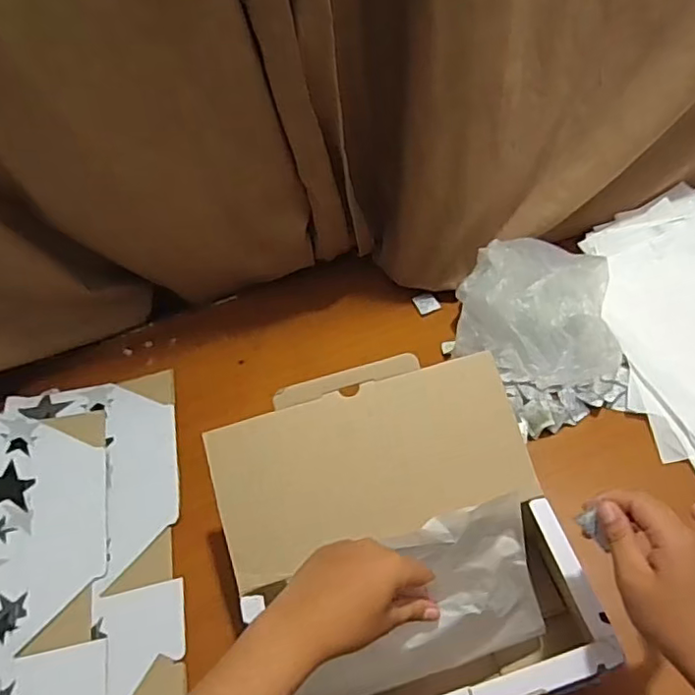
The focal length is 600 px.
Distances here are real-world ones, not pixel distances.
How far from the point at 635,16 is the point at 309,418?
54.0cm

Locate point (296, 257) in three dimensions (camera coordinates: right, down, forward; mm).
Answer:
(-65, -116, 807)

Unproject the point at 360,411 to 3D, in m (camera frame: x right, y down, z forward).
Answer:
(0.013, 0.060, 0.549)

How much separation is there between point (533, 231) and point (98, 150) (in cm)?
50.4

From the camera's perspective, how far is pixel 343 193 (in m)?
0.722

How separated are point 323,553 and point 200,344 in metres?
0.461

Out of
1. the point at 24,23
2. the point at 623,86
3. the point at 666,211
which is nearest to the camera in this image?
the point at 24,23

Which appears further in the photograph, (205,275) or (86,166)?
(205,275)

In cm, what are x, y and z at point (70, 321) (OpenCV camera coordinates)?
(-35.3, -2.9, 80.5)

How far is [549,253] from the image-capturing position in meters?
0.682

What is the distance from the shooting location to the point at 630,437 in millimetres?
650

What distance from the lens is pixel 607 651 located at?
423mm

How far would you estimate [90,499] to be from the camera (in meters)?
0.681

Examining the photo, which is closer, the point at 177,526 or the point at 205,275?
the point at 177,526

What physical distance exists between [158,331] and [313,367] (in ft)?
0.753

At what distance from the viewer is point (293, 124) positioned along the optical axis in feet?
2.157

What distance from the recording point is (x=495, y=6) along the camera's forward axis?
55.0cm

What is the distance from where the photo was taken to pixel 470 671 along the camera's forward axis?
1.704 ft

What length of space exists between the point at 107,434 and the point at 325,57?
48.7cm

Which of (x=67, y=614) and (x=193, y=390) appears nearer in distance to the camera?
(x=67, y=614)

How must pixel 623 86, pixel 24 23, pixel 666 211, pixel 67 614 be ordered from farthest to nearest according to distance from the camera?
pixel 666 211 → pixel 623 86 → pixel 67 614 → pixel 24 23

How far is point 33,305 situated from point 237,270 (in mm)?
243

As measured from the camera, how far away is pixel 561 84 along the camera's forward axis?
0.664 meters
